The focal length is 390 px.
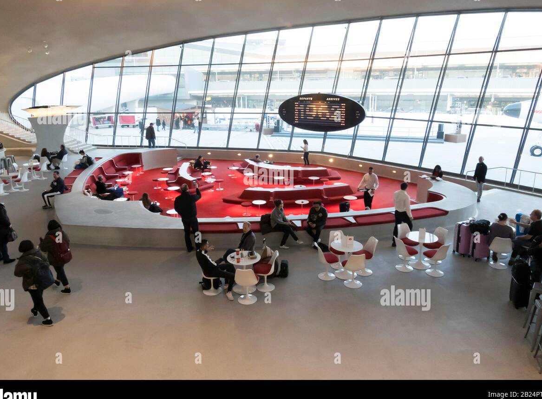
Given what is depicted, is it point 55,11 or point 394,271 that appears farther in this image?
point 55,11

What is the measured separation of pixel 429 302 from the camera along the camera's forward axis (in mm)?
6405

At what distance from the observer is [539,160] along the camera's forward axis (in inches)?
643

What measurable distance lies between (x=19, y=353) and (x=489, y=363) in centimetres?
602

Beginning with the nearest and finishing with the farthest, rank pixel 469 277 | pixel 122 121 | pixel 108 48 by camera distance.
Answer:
pixel 469 277 → pixel 108 48 → pixel 122 121

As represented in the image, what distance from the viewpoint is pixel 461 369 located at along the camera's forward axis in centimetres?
480

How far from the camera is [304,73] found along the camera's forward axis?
768 inches

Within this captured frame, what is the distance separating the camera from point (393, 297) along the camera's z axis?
653cm

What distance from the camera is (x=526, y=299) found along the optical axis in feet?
20.0

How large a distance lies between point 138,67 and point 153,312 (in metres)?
19.2

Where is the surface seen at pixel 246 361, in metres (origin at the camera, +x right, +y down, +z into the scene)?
(-0.31, 2.05, 4.98)

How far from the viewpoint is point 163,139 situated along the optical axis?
74.6ft

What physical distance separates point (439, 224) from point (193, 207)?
6059 millimetres

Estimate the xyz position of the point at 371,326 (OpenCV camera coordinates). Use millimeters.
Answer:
(1469, 1845, 5746)

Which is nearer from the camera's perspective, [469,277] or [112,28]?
[469,277]

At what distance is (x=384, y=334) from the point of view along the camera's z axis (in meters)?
5.54

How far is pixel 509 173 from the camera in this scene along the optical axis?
14.2m

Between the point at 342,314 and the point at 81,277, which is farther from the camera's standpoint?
the point at 81,277

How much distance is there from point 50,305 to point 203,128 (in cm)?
1680

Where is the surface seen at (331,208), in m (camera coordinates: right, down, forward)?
(2.01, 0.29, 13.13)

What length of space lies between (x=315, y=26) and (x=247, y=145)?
9.23m

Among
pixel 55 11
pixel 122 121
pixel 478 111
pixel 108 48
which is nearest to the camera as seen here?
pixel 55 11
